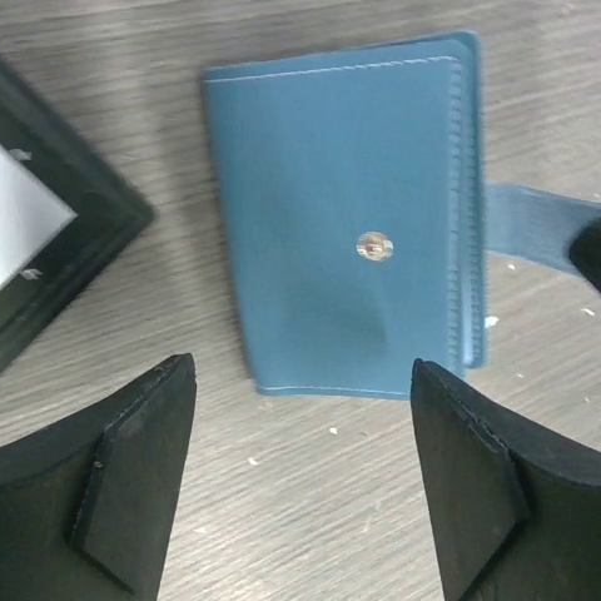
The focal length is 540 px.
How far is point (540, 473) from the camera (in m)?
0.07
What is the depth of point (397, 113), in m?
0.14
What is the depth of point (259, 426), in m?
0.20
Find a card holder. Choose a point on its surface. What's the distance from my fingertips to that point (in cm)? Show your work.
Where the fingertips would meet: at (299, 368), depth ≈ 14.9 cm
Card holder: at (344, 128), depth ≈ 14.8 cm
Forward = object depth - fingertip depth = 14.8 - 14.9 = -0.1 cm
Right of the fingertips ≈ 1.3 cm
Down from the fingertips ≈ -6.6 cm
Distance = sqrt(forward^2 + right^2 + down^2) = sqrt((-0.1)^2 + 1.3^2 + (-6.6)^2) = 6.7 cm
